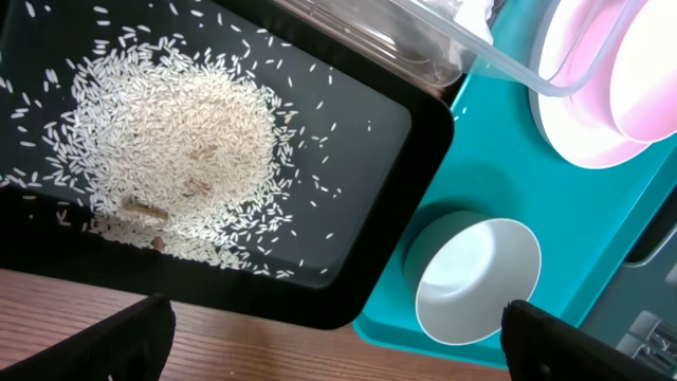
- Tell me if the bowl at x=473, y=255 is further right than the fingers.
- yes
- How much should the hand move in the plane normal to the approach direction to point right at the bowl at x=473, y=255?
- right 5.0 inches, then down 5.0 inches
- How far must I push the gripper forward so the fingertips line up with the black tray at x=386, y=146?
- 7.3 inches
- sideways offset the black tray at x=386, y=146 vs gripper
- right 1.4 inches
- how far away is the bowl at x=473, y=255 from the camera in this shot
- 12.8 inches
